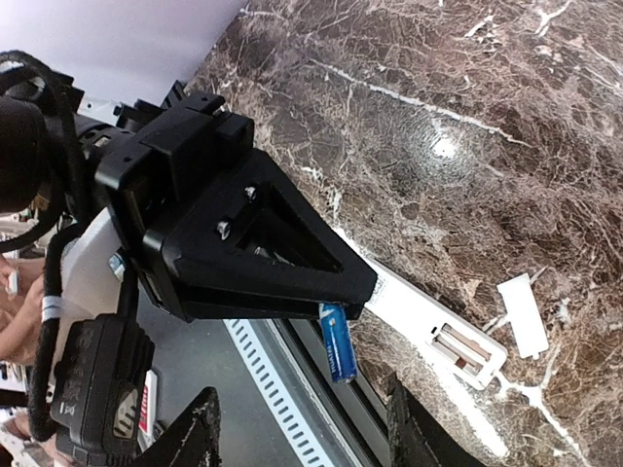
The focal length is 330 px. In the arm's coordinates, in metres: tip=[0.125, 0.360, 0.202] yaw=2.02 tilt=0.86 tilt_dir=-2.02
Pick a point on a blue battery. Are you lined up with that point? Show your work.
Blue battery: at (341, 352)
Where the gripper would land if it went straight down: (343, 385)
Error right in the image ≈ -0.002 m
Error up in the image ≈ 0.013 m
Image right, in the arm's axes = (cos(yaw), sin(yaw)) = (cos(2.02), sin(2.02)) = (-0.434, 0.901)
Image up, in the arm's axes = (-sin(yaw), cos(yaw)) = (-0.901, -0.434)
Move = error right * image right + error up * image up = -0.002 * (-0.434, 0.901) + 0.013 * (-0.901, -0.434) = (-0.011, -0.007) m
New position = tip + move = (0.125, 0.360) + (-0.011, -0.007) = (0.114, 0.353) m
Distance to move = sqrt((-0.011)^2 + (-0.007)^2) = 0.013 m
Lined up (within 0.02 m)? 0.013 < 0.02, so yes
